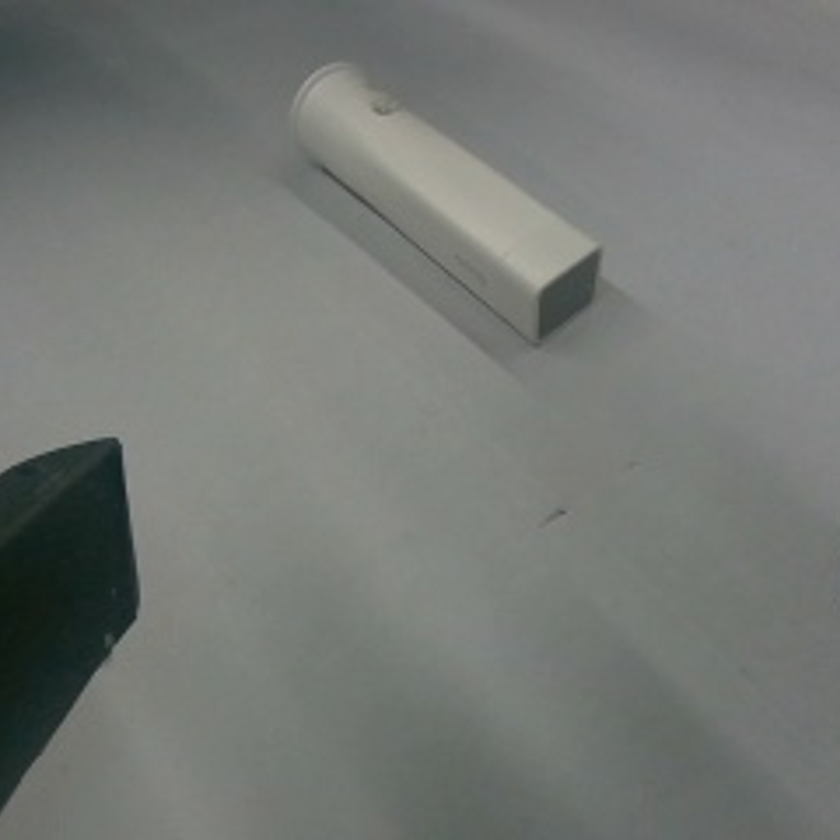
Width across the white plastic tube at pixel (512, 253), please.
It measures about 23 millimeters.
